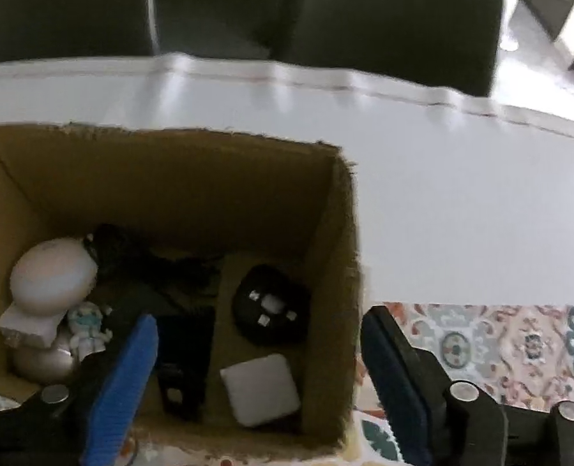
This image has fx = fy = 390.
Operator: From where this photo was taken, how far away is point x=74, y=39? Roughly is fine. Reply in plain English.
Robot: The depth of point x=74, y=39 is 18 in.
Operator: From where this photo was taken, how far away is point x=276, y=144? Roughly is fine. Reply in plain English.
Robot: The depth of point x=276, y=144 is 8 in.
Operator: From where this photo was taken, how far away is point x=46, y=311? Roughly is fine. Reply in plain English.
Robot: The depth of point x=46, y=311 is 9 in.
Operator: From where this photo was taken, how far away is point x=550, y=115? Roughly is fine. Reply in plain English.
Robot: The depth of point x=550, y=115 is 19 in.
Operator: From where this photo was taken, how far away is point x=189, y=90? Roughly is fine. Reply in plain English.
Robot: The depth of point x=189, y=90 is 17 in.
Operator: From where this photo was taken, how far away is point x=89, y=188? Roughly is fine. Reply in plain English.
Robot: The depth of point x=89, y=188 is 9 in.
